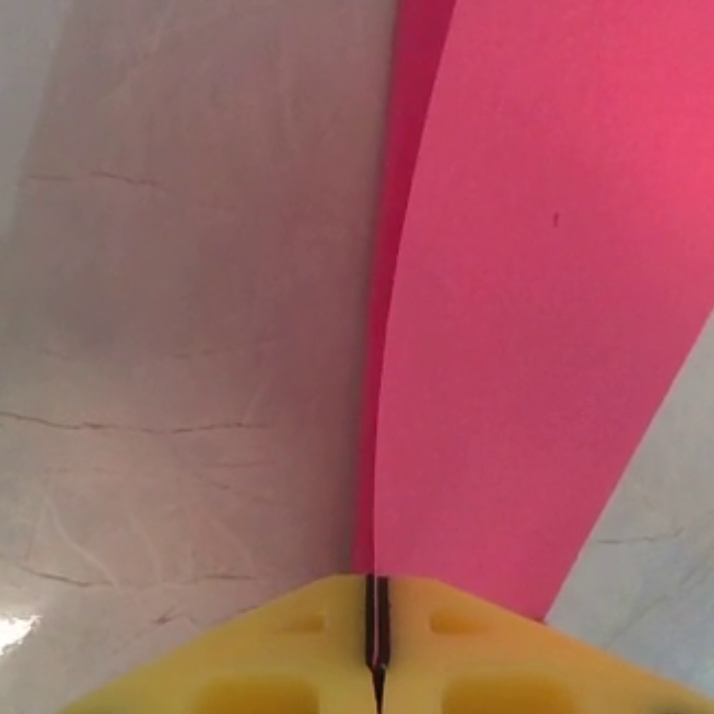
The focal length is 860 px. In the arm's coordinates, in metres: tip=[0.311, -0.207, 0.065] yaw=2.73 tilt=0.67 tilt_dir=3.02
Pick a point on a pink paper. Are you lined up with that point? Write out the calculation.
Pink paper: pixel (620, 106)
Spot straight below the gripper: (185, 467)
Error right in the picture ≈ 0.093 m
Error up in the picture ≈ 0.050 m
Picture right, in the arm's axes = (cos(yaw), sin(yaw)) = (cos(2.73), sin(2.73)) = (-0.916, 0.400)
Picture up, in the arm's axes = (-sin(yaw), cos(yaw)) = (-0.400, -0.916)
Move = error right × picture right + error up × picture up = 0.093 × (-0.916, 0.400) + 0.050 × (-0.400, -0.916) = (-0.105, -0.009) m
Goal = tip + move = (0.311, -0.207) + (-0.105, -0.009) = (0.206, -0.216) m
Length of the move = √((-0.105)² + (-0.009)²) = 0.105 m
Lined up (within 0.02 m)? 0.105 ≥ 0.02, so no
